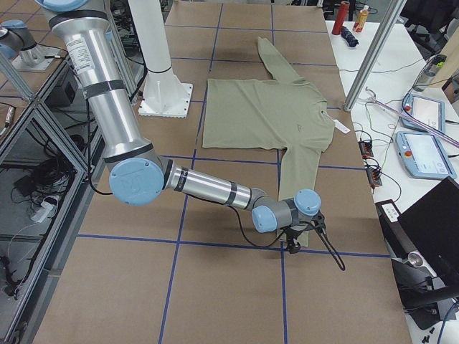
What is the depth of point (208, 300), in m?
0.907
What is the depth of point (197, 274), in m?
0.952
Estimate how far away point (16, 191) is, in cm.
196.1
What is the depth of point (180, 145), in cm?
130.0
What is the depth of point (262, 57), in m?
1.720
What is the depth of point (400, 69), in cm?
182.7
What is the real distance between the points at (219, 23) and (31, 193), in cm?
187.4
